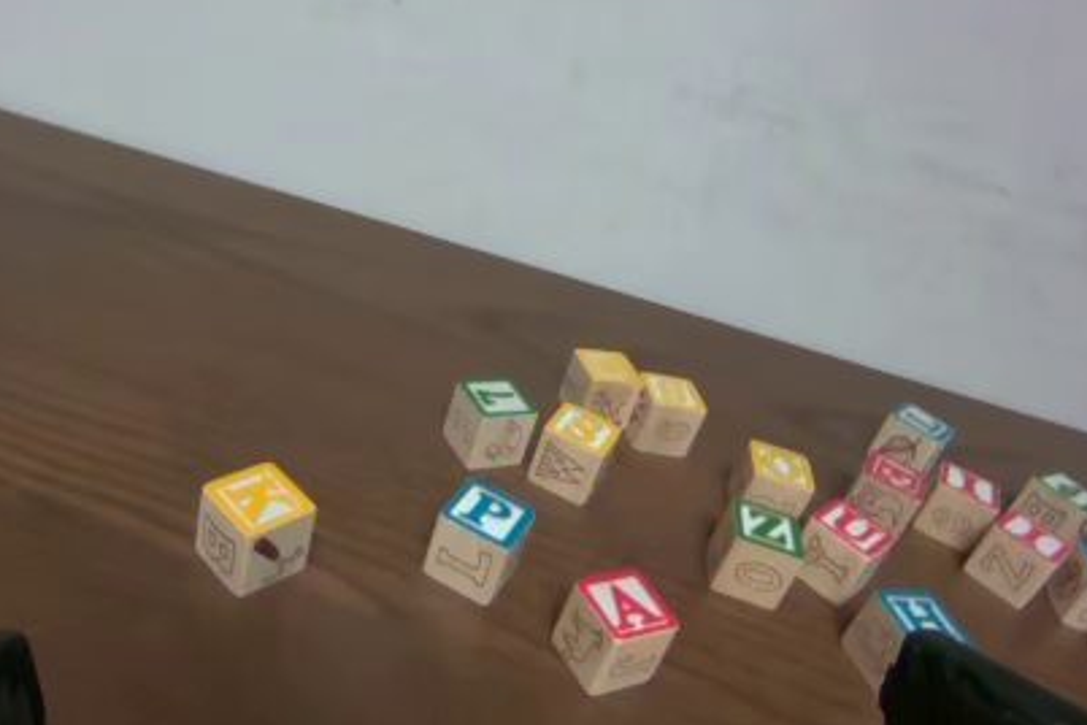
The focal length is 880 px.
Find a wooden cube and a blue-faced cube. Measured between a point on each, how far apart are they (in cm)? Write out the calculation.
Wooden cube: pixel (615, 631), depth ~ 29.8 cm
Blue-faced cube: pixel (482, 520), depth ~ 32.7 cm
Difference across the image ~ 5.5 cm
Depth difference = 32.7 - 29.8 = 2.9 cm
Distance = sqrt(difference across the image**2 + depth difference**2) = sqrt(5.5**2 + 2.9**2) = 6.2 cm
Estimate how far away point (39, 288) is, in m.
0.441
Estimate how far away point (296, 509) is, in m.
0.310
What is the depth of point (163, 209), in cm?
54.8
